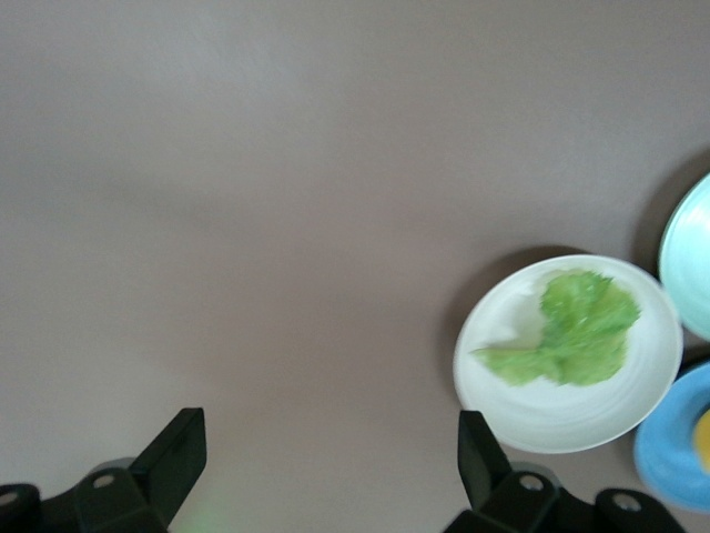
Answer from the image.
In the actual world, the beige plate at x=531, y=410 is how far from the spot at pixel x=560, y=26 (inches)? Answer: The distance is about 15.2in.
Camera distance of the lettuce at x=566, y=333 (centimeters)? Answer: Depth: 44.2cm.
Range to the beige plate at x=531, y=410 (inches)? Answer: Looks like 18.9in.
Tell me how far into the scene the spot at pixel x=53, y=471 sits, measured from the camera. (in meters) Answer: Estimated at 0.545m.
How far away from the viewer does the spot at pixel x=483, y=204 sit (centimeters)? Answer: It's roughly 42.5cm from the lens.
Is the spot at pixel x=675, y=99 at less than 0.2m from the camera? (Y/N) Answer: N.
